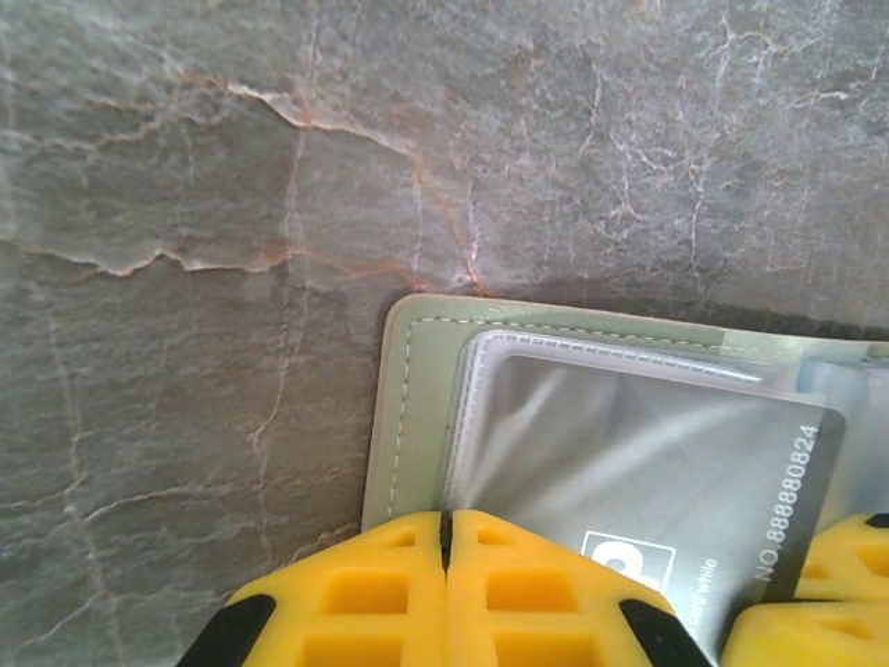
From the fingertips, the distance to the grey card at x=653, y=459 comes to 0.04 m.
